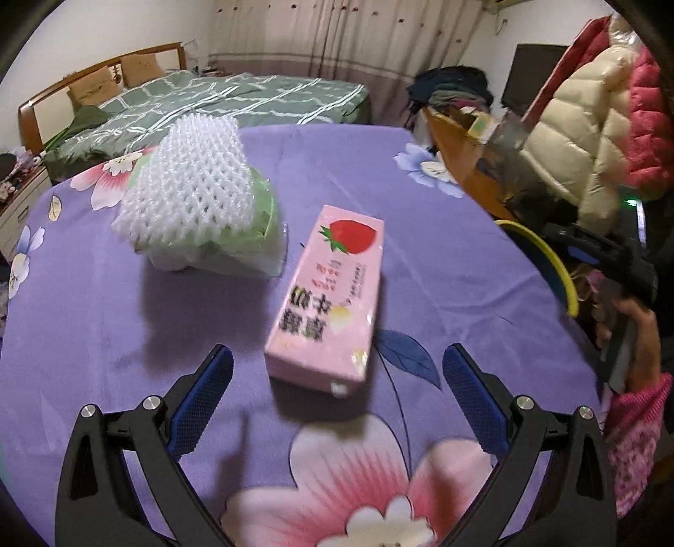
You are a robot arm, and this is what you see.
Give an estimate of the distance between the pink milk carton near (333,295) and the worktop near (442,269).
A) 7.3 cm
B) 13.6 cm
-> B)
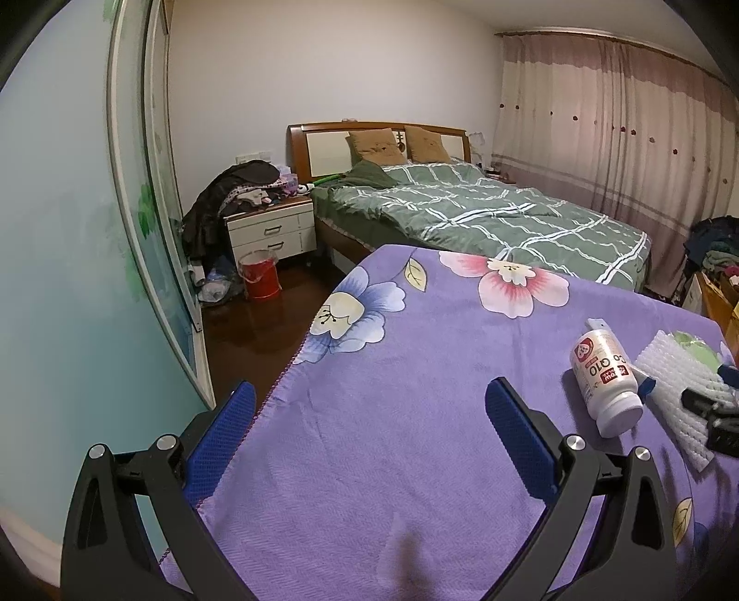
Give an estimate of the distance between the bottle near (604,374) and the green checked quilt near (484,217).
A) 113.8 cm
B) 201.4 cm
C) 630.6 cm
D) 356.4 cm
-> A)
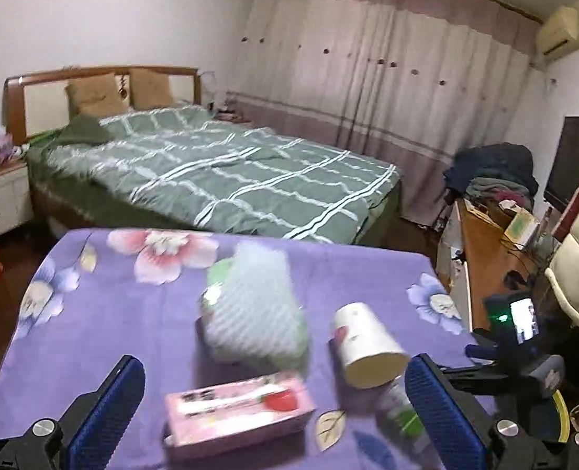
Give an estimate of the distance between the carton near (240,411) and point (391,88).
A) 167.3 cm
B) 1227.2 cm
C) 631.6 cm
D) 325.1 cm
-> D)
